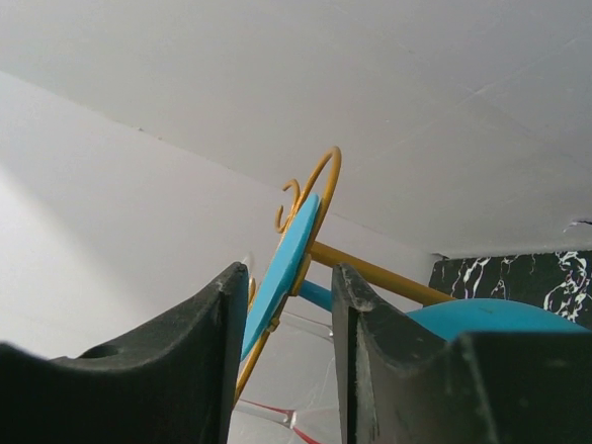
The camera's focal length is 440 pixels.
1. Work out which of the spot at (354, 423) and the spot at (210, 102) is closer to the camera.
The spot at (354, 423)
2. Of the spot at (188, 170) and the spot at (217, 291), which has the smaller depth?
The spot at (217, 291)
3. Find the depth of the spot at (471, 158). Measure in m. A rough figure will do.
About 0.40 metres
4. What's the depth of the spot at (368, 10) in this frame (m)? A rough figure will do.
About 0.28 metres
